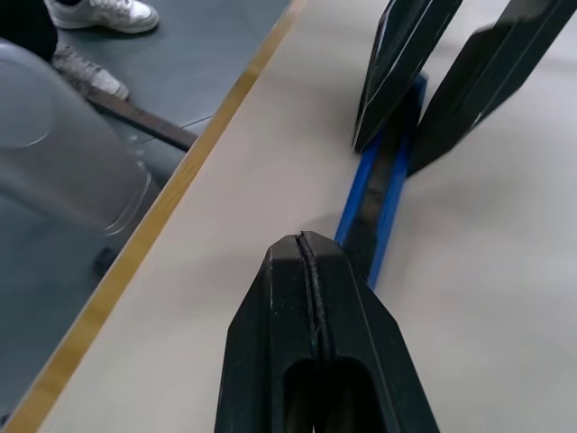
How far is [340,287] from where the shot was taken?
66 mm

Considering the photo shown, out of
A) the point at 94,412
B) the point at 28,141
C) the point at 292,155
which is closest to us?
the point at 94,412

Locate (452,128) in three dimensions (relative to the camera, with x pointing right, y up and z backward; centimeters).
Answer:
(4.7, 2.4, -9.8)

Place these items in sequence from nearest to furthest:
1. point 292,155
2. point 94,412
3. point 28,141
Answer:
point 94,412
point 292,155
point 28,141

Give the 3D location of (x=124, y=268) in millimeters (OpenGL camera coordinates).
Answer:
(-42, -14, -95)

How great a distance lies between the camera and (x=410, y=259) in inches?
4.16

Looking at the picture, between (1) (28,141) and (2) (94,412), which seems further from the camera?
(1) (28,141)

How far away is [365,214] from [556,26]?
6.5 cm

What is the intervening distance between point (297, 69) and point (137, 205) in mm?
267

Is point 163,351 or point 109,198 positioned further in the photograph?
point 109,198

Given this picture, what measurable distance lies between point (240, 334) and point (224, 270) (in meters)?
0.04

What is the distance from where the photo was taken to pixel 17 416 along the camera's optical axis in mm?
79

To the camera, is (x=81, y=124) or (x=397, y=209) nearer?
(x=397, y=209)

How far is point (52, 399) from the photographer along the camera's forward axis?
82 mm

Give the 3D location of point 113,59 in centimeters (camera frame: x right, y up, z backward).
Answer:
(-44.1, 40.8, -91.7)

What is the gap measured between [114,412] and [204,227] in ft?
0.17

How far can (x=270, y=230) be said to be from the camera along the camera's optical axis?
0.11 meters

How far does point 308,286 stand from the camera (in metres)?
0.07

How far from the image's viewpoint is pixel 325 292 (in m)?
0.06

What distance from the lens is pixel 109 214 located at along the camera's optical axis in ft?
1.06

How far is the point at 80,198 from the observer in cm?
29.2

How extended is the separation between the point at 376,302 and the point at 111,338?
0.220ft
